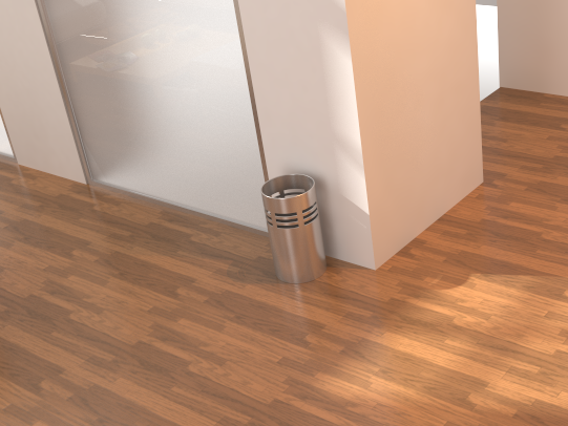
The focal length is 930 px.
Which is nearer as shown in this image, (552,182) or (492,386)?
(492,386)

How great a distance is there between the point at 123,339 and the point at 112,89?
5.16 ft

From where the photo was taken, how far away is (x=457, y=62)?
178 inches

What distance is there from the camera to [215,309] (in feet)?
14.0

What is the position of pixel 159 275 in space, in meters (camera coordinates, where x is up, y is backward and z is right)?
(-0.31, -4.60, -0.61)

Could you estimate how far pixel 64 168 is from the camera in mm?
5775

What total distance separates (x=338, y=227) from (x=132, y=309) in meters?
1.03

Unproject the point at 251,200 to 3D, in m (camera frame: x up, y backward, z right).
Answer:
(0.06, -4.75, -0.16)

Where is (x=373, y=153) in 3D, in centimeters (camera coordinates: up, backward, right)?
(26, -413, 40)

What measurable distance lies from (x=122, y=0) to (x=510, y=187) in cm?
220

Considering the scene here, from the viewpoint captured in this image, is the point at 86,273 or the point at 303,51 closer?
the point at 303,51

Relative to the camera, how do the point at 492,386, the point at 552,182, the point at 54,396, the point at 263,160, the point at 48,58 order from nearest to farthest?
the point at 492,386 → the point at 54,396 → the point at 263,160 → the point at 552,182 → the point at 48,58

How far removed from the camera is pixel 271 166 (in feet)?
14.8

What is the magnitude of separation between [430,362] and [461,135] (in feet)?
4.77

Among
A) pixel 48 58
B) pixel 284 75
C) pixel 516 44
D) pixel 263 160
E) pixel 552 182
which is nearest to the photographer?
pixel 284 75

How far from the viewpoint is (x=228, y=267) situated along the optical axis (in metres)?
4.57

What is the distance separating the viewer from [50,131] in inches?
224

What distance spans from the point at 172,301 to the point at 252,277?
394mm

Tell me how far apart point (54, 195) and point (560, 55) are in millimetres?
3200

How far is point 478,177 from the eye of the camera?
492 centimetres

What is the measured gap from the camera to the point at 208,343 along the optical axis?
4.02m

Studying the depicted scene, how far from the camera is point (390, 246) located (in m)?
4.40

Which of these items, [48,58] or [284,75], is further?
[48,58]
